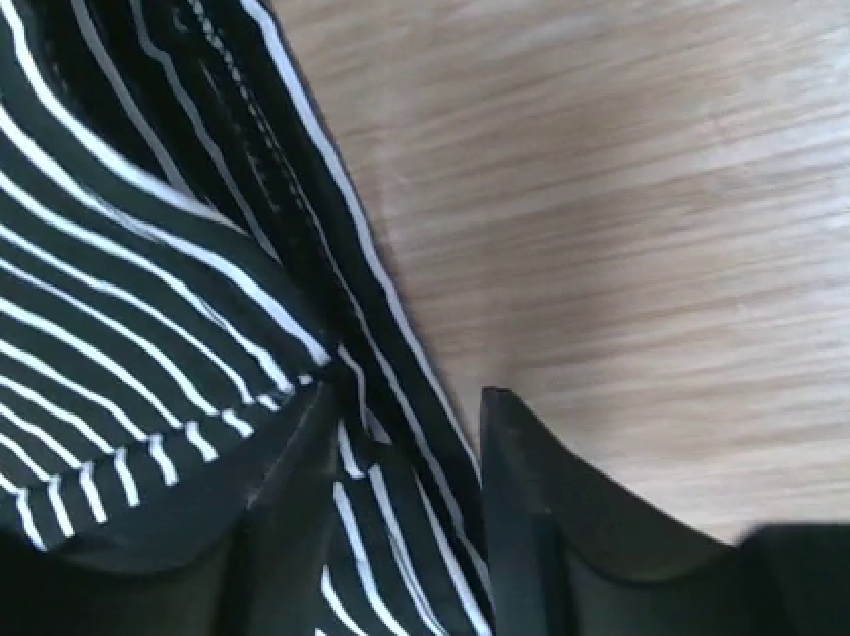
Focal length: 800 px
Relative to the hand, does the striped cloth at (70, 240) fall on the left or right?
Left.
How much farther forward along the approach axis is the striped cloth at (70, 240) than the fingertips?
0.4 in.
